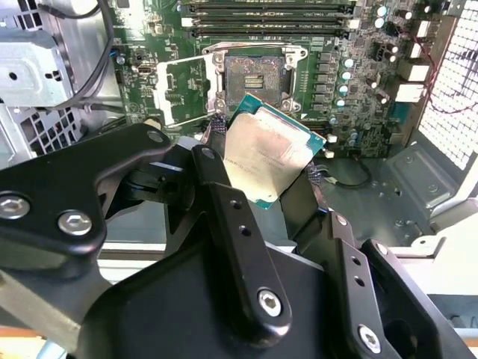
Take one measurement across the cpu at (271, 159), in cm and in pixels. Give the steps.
Physical size ≈ 4.2 cm
Opposite edges: (227, 131), (297, 176)
Size in the image = sqrt((297 - 227)^2 + (176 - 131)^2) = 83 px
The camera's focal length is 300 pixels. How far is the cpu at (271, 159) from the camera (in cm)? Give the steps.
Depth = focal length * physical size / size in the image = 300 * 4.2 / 83 = 15.2 cm
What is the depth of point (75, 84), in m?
0.324
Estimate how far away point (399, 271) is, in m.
0.103
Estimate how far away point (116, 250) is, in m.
0.236
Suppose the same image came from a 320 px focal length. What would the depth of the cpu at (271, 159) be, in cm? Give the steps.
Depth = focal length * physical size / size in the image = 320 * 4.2 / 83 = 16.2 cm
